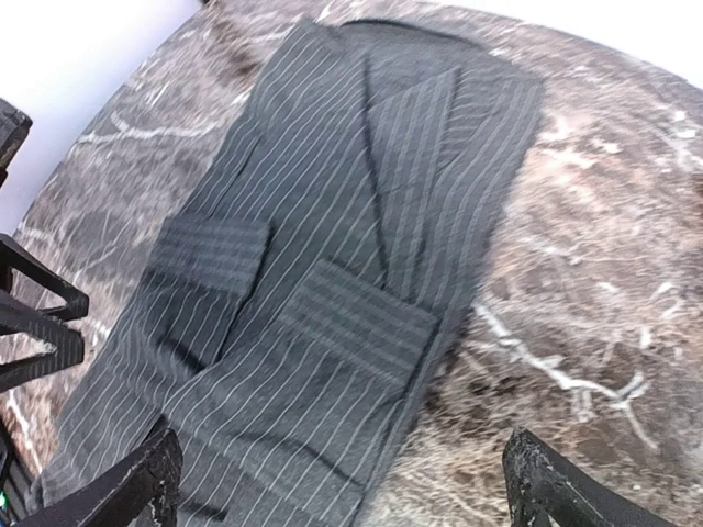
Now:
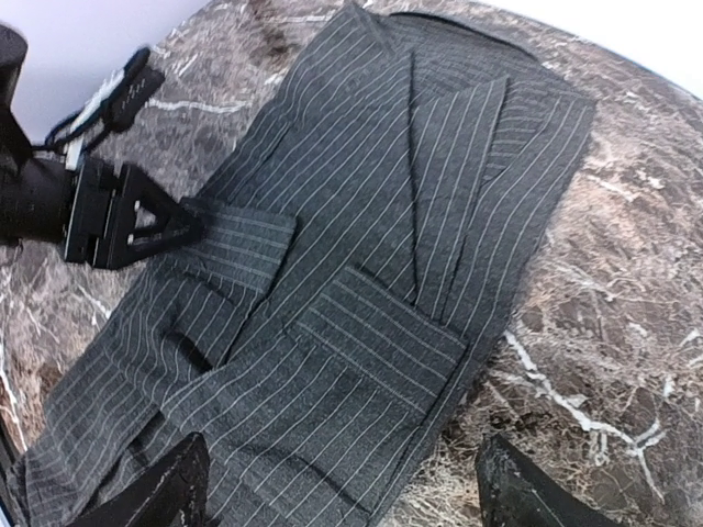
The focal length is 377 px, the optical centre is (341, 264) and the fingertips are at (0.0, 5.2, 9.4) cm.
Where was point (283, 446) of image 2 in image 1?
[277, 431]
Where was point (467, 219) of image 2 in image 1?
[426, 204]
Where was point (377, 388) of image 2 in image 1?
[357, 368]
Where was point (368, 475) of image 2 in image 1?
[358, 450]
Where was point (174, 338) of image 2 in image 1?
[169, 345]
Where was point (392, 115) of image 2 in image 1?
[349, 118]
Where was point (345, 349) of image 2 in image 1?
[323, 335]
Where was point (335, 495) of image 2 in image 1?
[329, 472]
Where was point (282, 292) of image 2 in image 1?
[264, 291]
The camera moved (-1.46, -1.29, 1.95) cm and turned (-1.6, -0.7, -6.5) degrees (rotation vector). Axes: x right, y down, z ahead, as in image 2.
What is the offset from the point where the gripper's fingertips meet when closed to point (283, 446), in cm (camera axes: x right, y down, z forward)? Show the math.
In image 1: (277, 431)
Lens distortion: too large to triangulate
Depth ≈ 19.7 cm
Right of the camera ≈ -3.3 cm
Down from the camera ≈ 10.4 cm
From the fingertips = (right, down, depth) − fingertips = (-3.3, 10.4, 19.7) − (0.0, 5.2, 9.4) = (-3.3, 5.2, 10.3) cm
If I closed now, would that point be between the fingertips? no
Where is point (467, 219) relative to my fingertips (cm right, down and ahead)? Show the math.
In image 1: (426, 204)
Lens distortion: too large to triangulate
Depth ≈ 24.3 cm
Right of the camera ≈ 8.5 cm
Down from the camera ≈ -3.1 cm
From the fingertips = (right, down, depth) − fingertips = (8.5, -3.1, 24.3) − (0.0, 5.2, 9.4) = (8.5, -8.3, 14.9) cm
If I closed now, would that point be between the fingertips? no
